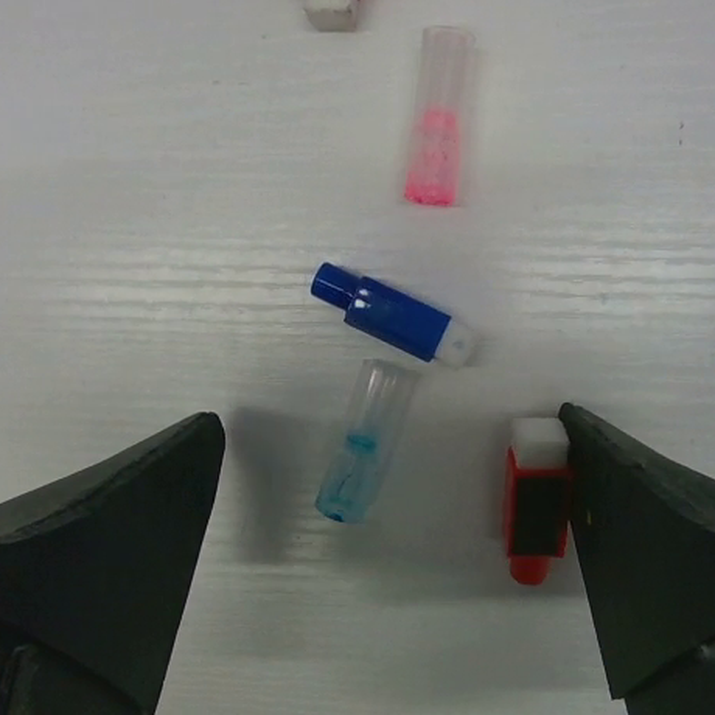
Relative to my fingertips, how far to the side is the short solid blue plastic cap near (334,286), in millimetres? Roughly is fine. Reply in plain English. Looks like 12 millimeters left.
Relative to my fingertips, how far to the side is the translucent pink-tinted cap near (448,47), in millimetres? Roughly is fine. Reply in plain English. Looks like 15 millimeters right.
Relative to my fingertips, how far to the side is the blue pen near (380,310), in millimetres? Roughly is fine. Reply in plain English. Looks like 1 millimeter left.
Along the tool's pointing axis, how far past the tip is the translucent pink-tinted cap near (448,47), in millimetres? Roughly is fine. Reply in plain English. 65 millimeters in the pointing direction.
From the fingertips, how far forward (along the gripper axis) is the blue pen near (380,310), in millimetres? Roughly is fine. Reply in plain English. Around 16 millimeters forward.
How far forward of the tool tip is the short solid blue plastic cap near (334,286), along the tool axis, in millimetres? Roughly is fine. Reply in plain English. The short solid blue plastic cap near (334,286) is 22 millimeters ahead.
